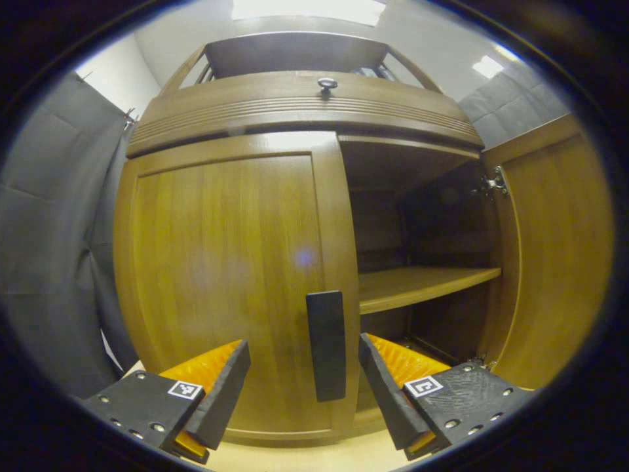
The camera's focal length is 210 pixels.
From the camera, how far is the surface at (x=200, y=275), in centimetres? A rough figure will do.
Approx. 15 cm.
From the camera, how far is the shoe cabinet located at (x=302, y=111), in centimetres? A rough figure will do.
Approx. 19 cm.
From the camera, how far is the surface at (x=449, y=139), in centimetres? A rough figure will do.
Approx. 21 cm.
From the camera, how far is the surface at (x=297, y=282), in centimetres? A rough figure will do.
Approx. 16 cm.
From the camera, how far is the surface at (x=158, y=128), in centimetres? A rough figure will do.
Approx. 17 cm.
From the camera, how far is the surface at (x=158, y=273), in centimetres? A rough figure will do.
Approx. 15 cm.
